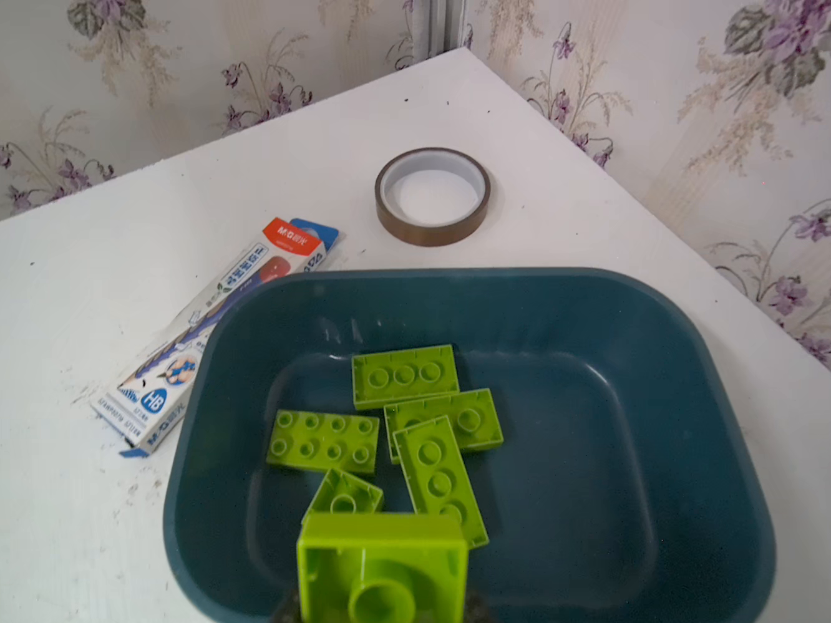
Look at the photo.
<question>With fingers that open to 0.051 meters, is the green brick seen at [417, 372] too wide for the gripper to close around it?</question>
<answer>No.</answer>
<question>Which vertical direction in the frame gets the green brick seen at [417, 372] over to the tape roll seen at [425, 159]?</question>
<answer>Up.</answer>
